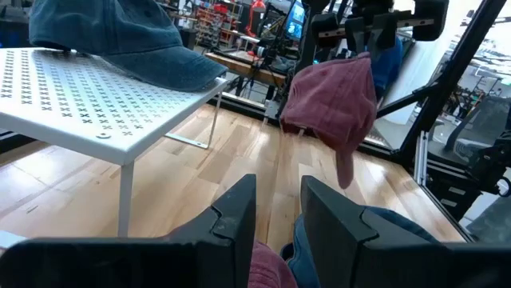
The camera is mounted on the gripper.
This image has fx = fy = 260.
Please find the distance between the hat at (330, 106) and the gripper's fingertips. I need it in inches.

roughly 10.4 inches

